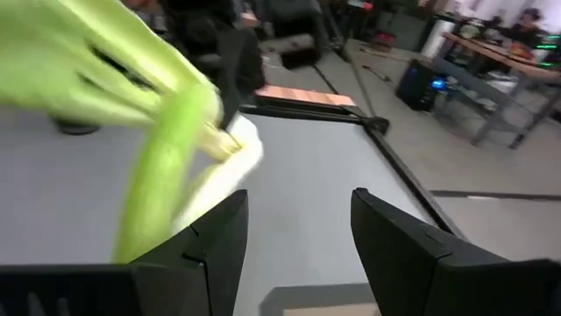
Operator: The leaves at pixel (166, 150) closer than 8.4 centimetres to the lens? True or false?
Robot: False.
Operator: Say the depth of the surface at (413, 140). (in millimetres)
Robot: 2732 millimetres from the camera.
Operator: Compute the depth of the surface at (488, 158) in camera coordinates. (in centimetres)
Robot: Estimated at 280.2 centimetres.
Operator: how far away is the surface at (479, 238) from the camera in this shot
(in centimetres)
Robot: 179.9 centimetres or so.
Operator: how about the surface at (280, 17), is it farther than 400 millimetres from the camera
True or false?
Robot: False.
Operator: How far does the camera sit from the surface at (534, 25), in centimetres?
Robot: Looks like 315.1 centimetres.
